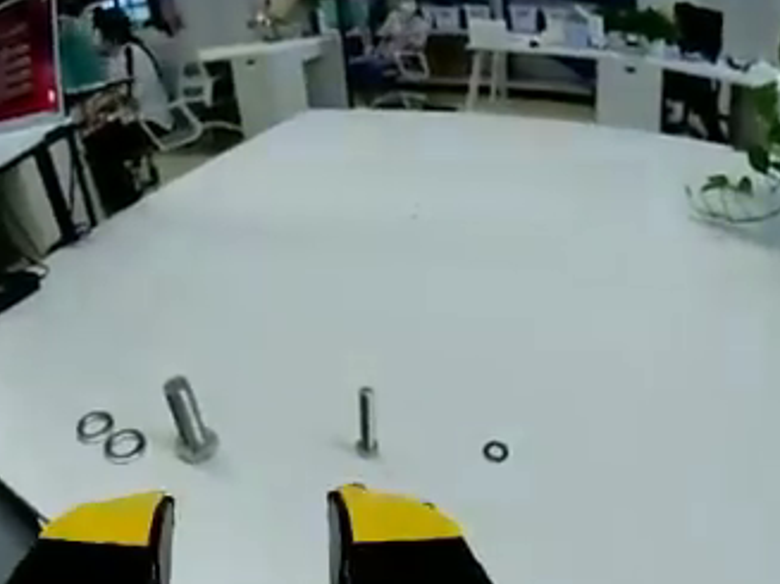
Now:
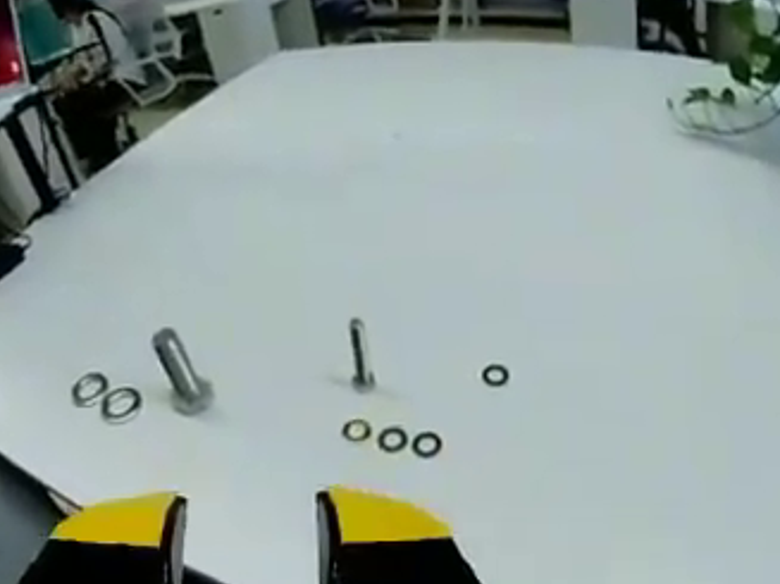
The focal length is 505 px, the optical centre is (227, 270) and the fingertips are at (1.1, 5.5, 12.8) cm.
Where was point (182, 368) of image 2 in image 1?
[190, 417]
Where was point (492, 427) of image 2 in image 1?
[489, 500]
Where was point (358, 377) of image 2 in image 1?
[362, 443]
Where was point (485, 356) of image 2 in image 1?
[485, 431]
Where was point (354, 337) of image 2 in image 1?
[362, 403]
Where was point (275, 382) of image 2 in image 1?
[280, 439]
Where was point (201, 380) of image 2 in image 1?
[207, 431]
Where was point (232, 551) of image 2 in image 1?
out of view
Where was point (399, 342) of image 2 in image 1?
[404, 411]
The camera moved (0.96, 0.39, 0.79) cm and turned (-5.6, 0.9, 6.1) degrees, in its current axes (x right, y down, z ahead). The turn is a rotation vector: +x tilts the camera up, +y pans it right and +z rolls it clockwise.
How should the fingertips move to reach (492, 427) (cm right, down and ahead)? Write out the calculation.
Same point in image 1: (489, 500)
Lens distortion: too large to triangulate
Estimated depth ≈ 28.0 cm
Right of the camera ≈ 17.0 cm
Down from the camera ≈ 10.1 cm
From the fingertips = (right, down, depth) − fingertips = (17.0, 10.1, 28.0) − (1.1, 5.5, 12.8) = (15.9, 4.6, 15.2) cm
Between the fingers? no
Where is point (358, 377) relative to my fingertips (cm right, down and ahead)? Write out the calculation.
Same point in image 1: (362, 443)
Lens distortion: small
Corrected for the turn = (362, 443) rotated by (5.6, -0.9, -6.1) degrees = (365, 375)
Parallax in x = 365 − 358 = 7 px, too small to triangulate
Estimated depth ≈ 33.4 cm
Right of the camera ≈ 9.1 cm
Down from the camera ≈ 7.4 cm
From the fingertips = (right, down, depth) − fingertips = (9.1, 7.4, 33.4) − (1.1, 5.5, 12.8) = (8.0, 1.9, 20.6) cm
Between the fingers? no
